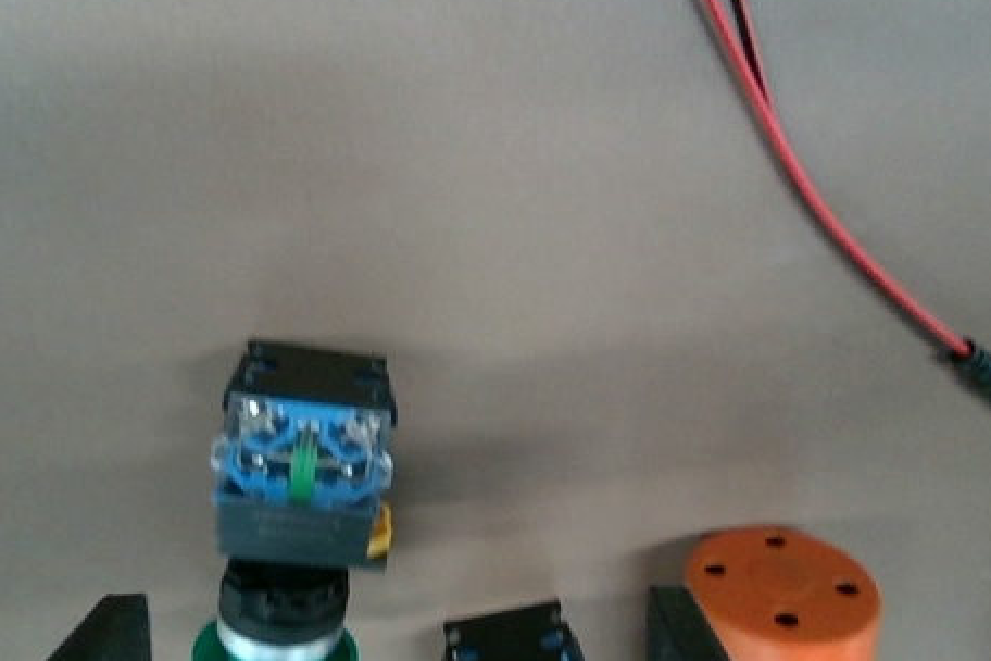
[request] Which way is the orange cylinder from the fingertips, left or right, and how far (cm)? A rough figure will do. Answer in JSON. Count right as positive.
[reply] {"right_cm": 9}
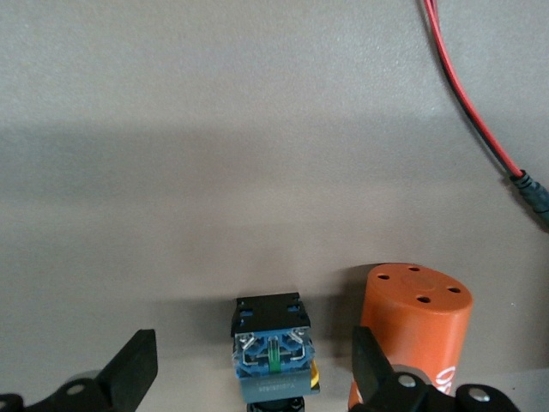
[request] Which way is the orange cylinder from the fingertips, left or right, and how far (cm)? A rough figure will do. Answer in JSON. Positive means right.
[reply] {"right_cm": 7}
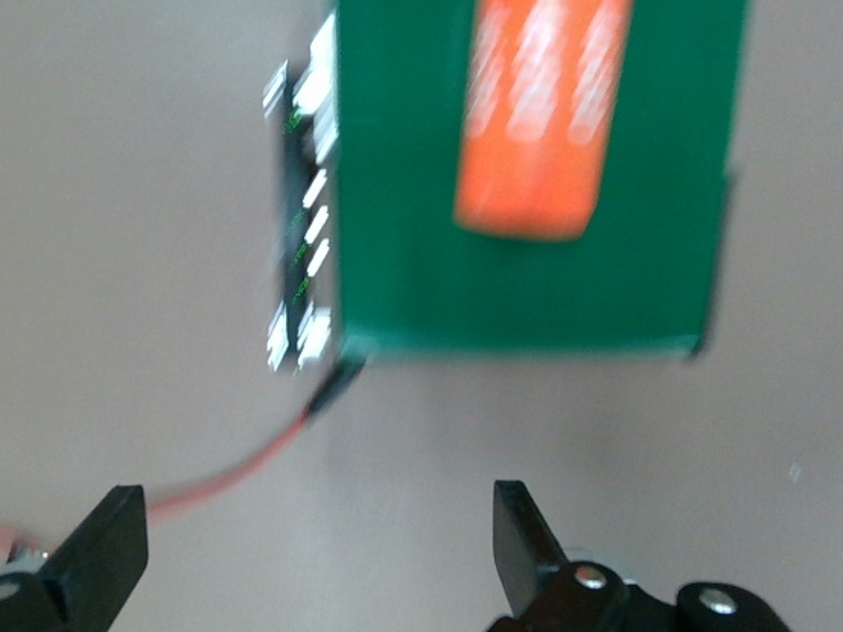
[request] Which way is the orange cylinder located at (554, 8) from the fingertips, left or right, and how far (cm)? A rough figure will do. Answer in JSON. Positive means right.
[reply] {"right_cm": 7}
